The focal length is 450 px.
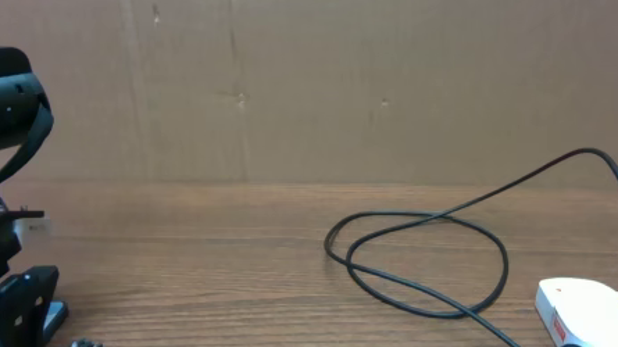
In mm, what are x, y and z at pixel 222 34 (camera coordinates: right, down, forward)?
(-107, -175, 586)

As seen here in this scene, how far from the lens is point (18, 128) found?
12.19 inches

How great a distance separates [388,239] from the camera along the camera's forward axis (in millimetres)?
487

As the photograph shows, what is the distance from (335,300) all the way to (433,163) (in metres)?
0.291

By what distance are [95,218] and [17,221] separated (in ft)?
0.697

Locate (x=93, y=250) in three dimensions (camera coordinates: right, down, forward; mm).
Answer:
(-233, 84, 497)

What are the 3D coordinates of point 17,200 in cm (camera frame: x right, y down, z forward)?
(-39.6, 3.8, 63.1)

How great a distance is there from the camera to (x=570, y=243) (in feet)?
1.504

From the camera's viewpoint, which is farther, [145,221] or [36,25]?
[36,25]

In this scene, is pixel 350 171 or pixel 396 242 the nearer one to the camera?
pixel 396 242

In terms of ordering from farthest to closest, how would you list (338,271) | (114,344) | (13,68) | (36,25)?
(36,25)
(338,271)
(114,344)
(13,68)

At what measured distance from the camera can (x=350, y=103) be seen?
597 mm

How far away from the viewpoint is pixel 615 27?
0.520 m

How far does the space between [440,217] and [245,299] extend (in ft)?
0.833

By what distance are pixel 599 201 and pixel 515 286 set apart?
24.0 centimetres

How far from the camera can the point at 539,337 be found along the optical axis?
1.098 ft

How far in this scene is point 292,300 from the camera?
397 millimetres

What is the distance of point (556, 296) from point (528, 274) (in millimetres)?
82

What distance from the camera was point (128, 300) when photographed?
0.409m

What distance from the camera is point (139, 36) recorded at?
601 millimetres

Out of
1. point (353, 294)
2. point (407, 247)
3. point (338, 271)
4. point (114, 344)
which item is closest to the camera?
point (114, 344)

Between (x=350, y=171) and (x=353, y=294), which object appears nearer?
(x=353, y=294)

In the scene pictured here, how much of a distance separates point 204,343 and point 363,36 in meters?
0.399
